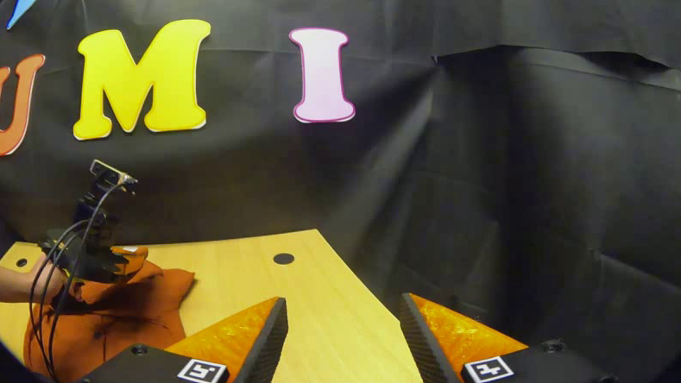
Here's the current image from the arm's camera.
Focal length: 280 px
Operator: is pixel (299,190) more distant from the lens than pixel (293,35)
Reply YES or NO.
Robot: YES
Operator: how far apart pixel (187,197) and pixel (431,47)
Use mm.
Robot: 903 mm
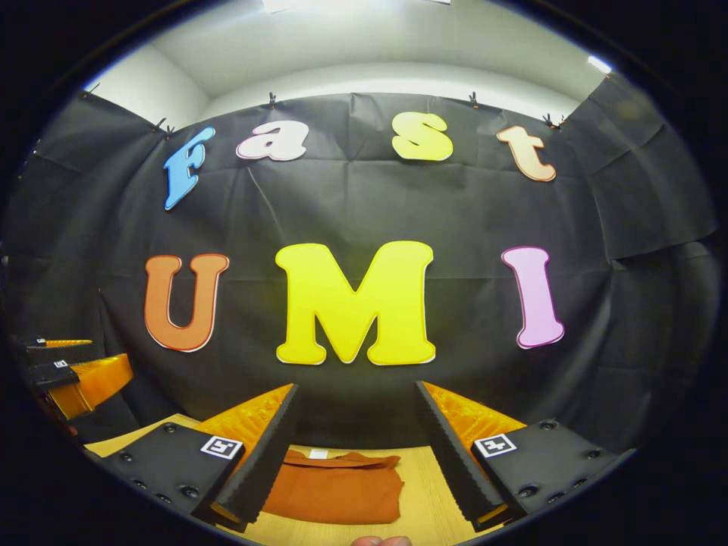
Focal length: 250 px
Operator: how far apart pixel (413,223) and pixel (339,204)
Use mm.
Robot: 185 mm
